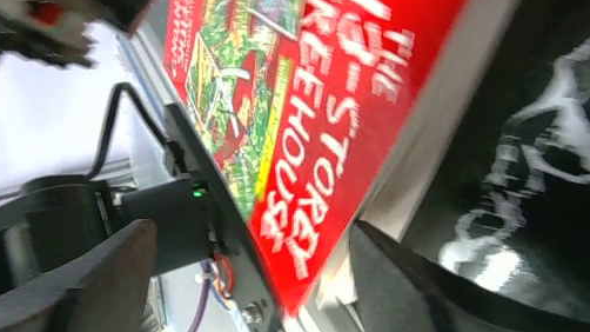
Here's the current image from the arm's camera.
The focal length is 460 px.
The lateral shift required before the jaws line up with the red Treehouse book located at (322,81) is 2.3 centimetres to the right.
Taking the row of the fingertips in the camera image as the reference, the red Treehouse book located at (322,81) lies above it.
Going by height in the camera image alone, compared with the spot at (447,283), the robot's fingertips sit higher.
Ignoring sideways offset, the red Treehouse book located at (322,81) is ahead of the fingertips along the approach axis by 3.6 centimetres.
